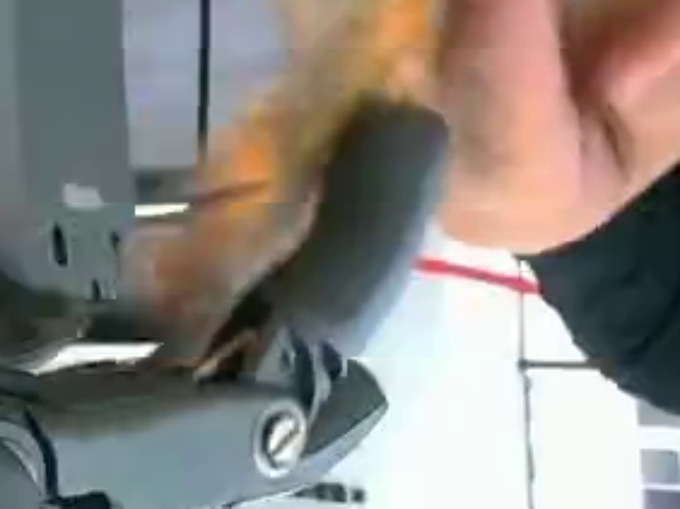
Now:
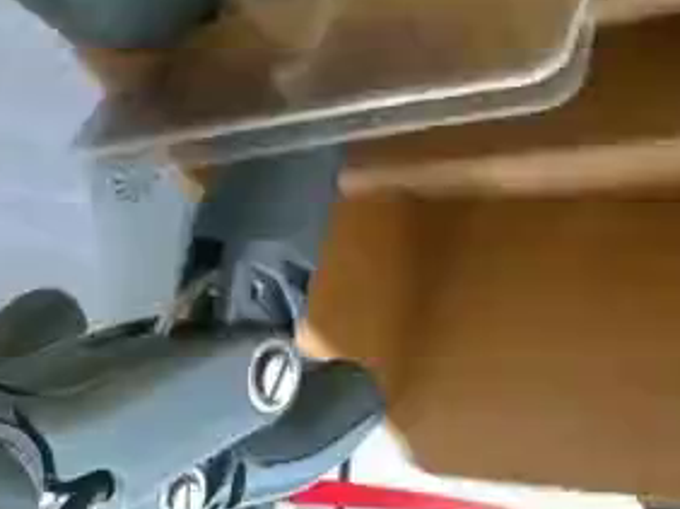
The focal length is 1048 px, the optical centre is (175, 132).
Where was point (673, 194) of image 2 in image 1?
out of view
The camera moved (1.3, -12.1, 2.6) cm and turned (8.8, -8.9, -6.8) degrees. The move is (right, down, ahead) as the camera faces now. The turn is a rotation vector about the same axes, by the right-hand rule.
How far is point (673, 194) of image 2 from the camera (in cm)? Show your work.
Match in image 1: out of view, so can't triangulate
Depth by eye ≈ 21.2 cm
